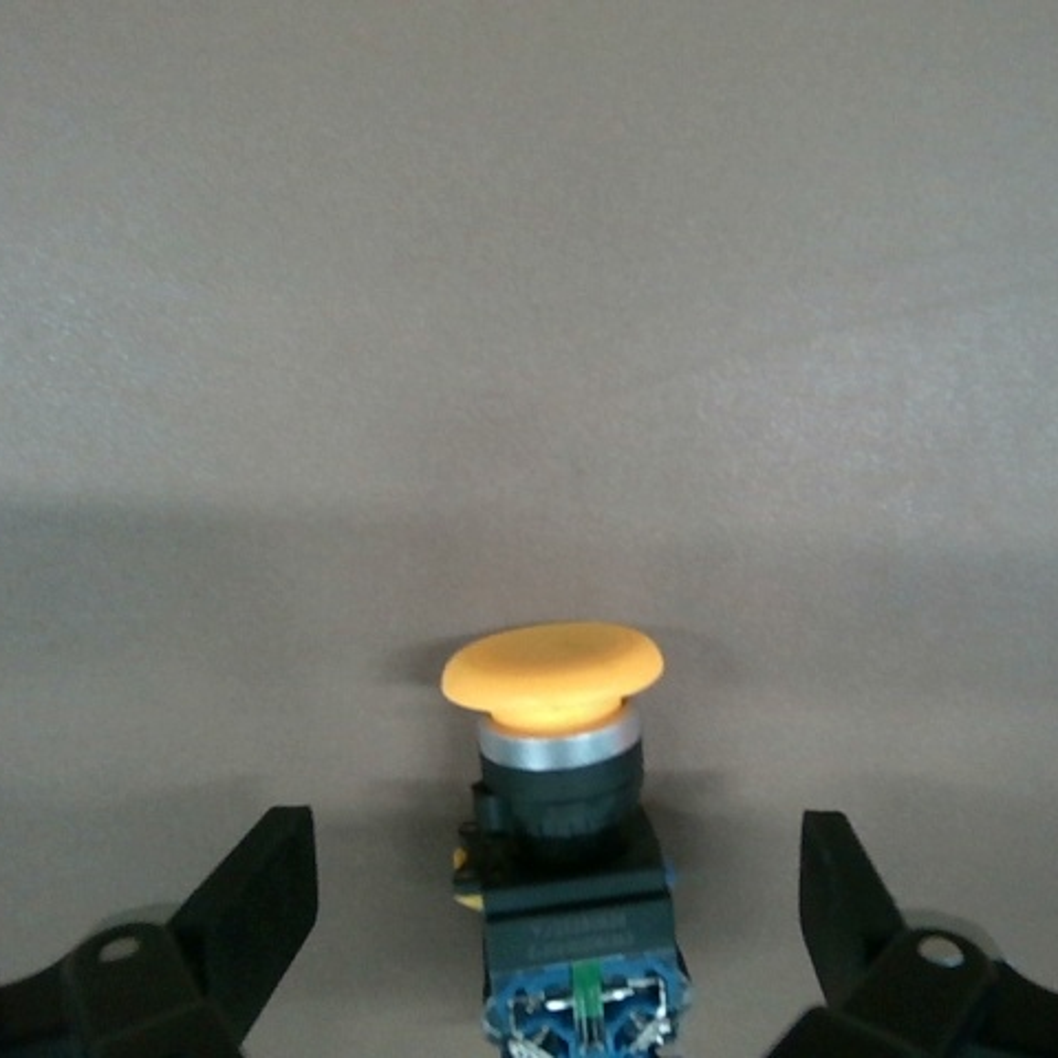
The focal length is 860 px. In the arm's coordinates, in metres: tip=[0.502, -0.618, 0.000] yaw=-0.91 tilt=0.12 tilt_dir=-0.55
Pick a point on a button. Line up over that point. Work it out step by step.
Button: at (571, 871)
Spot straight below the gripper: (557, 861)
Error right in the image ≈ 0.001 m
Error up in the image ≈ 0.008 m
Image right, in the arm's axes = (cos(yaw), sin(yaw)) = (cos(-0.91), sin(-0.91)) = (0.614, -0.790)
Image up, in the arm's axes = (-sin(yaw), cos(yaw)) = (0.790, 0.614)
Move = error right * image right + error up * image up = 0.001 * (0.614, -0.790) + 0.008 * (0.790, 0.614) = (0.007, 0.004) m
Target = tip + move = (0.502, -0.618) + (0.007, 0.004) = (0.509, -0.614) m
Distance to move = sqrt(0.007^2 + 0.004^2) = 0.008 m
Lined up before the move (within 0.02 m)? 0.008 < 0.02, so yes
